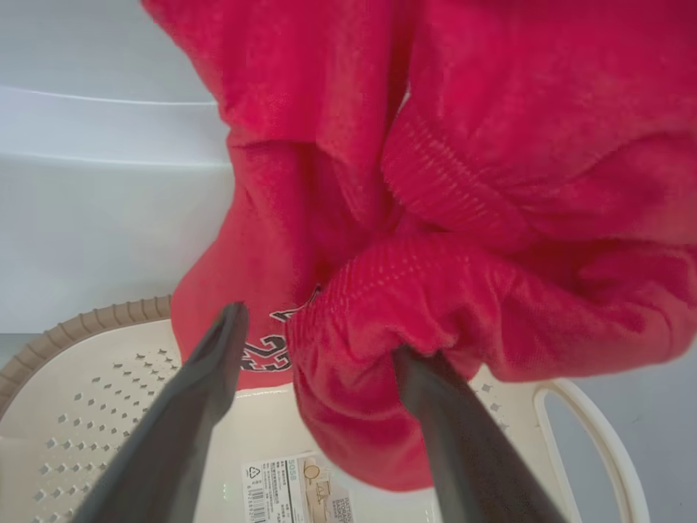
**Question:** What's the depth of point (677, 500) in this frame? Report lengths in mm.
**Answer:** 403

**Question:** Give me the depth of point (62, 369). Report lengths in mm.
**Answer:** 188

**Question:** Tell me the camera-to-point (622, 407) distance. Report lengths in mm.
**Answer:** 435

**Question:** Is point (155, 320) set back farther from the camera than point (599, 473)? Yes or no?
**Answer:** no

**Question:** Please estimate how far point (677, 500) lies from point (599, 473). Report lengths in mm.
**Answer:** 114

